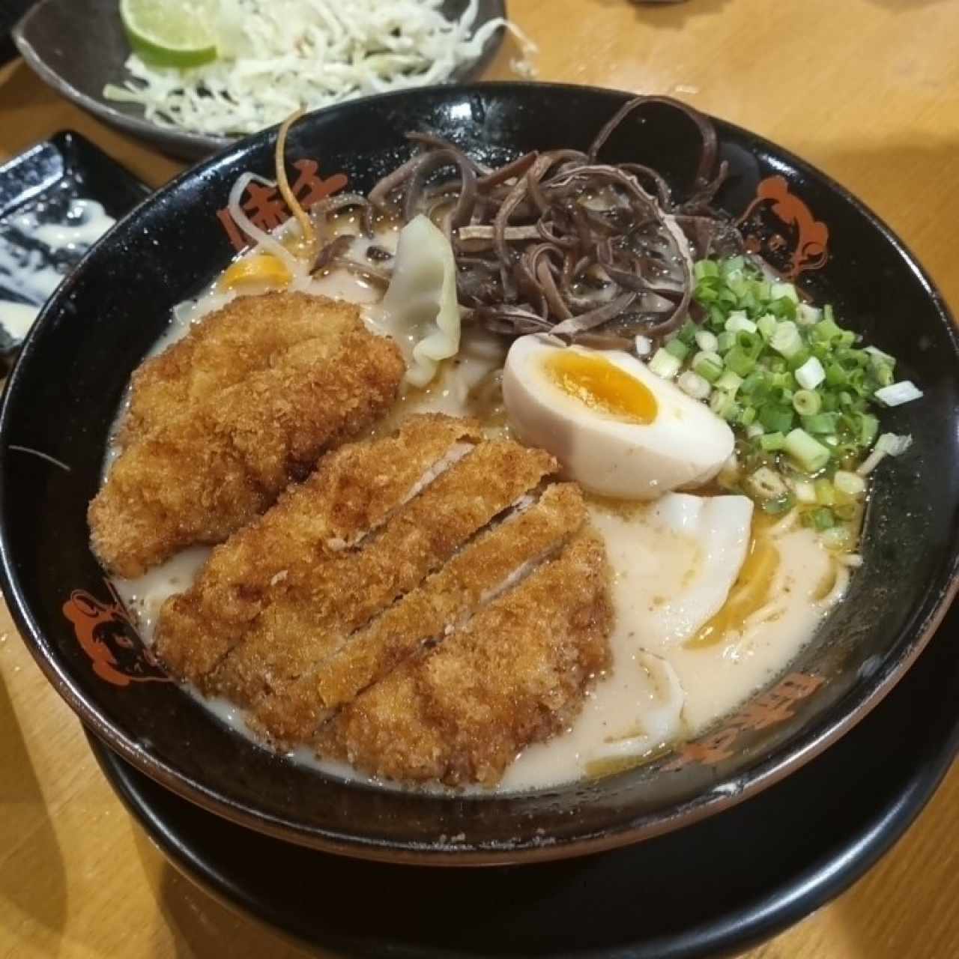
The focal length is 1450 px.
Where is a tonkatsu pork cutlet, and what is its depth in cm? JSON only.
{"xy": [404, 599], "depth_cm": 32.5}
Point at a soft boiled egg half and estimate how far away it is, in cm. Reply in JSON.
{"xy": [612, 420], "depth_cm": 34.6}
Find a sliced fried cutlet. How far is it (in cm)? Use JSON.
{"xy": [373, 569], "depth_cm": 32.7}
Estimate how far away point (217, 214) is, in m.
0.387
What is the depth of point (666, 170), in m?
0.398
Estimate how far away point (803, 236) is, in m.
0.378
